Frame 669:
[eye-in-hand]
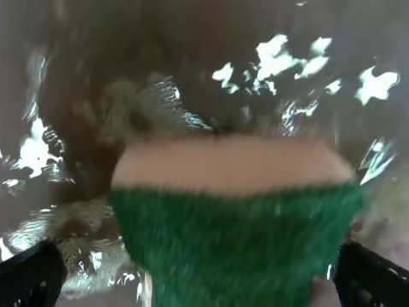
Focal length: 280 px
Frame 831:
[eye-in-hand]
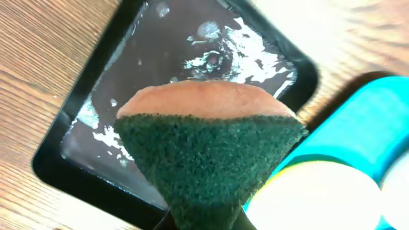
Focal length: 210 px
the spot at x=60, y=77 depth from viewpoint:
0.22 m
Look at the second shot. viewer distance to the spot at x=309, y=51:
0.23 m
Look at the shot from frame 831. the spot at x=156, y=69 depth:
0.22 m
